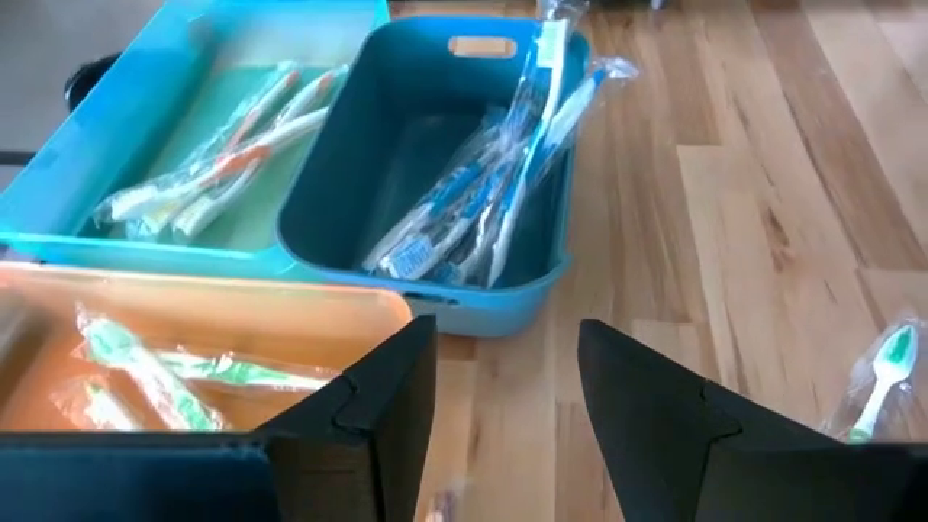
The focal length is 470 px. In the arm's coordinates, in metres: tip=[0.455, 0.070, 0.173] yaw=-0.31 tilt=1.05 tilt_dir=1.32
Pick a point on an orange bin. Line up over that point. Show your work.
Orange bin: at (292, 325)
Going straight down, the gripper lands at: (517, 505)
Offset right in the picture ≈ -0.115 m
Offset up in the picture ≈ 0.079 m
Picture right, in the arm's axes = (cos(yaw), sin(yaw)) = (cos(-0.31), sin(-0.31)) = (0.952, -0.305)
Picture up, in the arm's axes = (-sin(yaw), cos(yaw)) = (0.305, 0.952)
Move = offset right × picture right + offset up × picture up = -0.115 × (0.952, -0.305) + 0.079 × (0.305, 0.952) = (-0.085, 0.110) m
Goal = tip + move = (0.455, 0.070) + (-0.085, 0.110) = (0.370, 0.180) m
Distance to move = √((-0.085)² + 0.110²) = 0.139 m
Lined up before the move (within 0.02 m)? 0.139 ≥ 0.02, so no
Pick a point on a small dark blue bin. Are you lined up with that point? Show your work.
Small dark blue bin: at (421, 92)
Going straight down, the gripper lands at: (517, 505)
Offset right in the picture ≈ -0.054 m
Offset up in the picture ≈ 0.268 m
Picture right, in the arm's axes = (cos(yaw), sin(yaw)) = (cos(-0.31), sin(-0.31)) = (0.952, -0.305)
Picture up, in the arm's axes = (-sin(yaw), cos(yaw)) = (0.305, 0.952)
Move = offset right × picture right + offset up × picture up = -0.054 × (0.952, -0.305) + 0.268 × (0.305, 0.952) = (0.030, 0.272) m
Goal = tip + move = (0.455, 0.070) + (0.030, 0.272) = (0.485, 0.342) m
Distance to move = √(0.030² + 0.272²) = 0.274 m
Lined up (within 0.02 m)? 0.274 ≥ 0.02, so no
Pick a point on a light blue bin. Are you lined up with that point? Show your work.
Light blue bin: at (123, 138)
Going straight down, the gripper lands at: (517, 505)
Offset right in the picture ≈ -0.271 m
Offset up in the picture ≈ 0.232 m
Picture right, in the arm's axes = (cos(yaw), sin(yaw)) = (cos(-0.31), sin(-0.31)) = (0.952, -0.305)
Picture up, in the arm's axes = (-sin(yaw), cos(yaw)) = (0.305, 0.952)
Move = offset right × picture right + offset up × picture up = -0.271 × (0.952, -0.305) + 0.232 × (0.305, 0.952) = (-0.187, 0.304) m
Goal = tip + move = (0.455, 0.070) + (-0.187, 0.304) = (0.268, 0.374) m
Distance to move = √((-0.187)² + 0.304²) = 0.357 m
Lined up (within 0.02 m)? 0.357 ≥ 0.02, so no
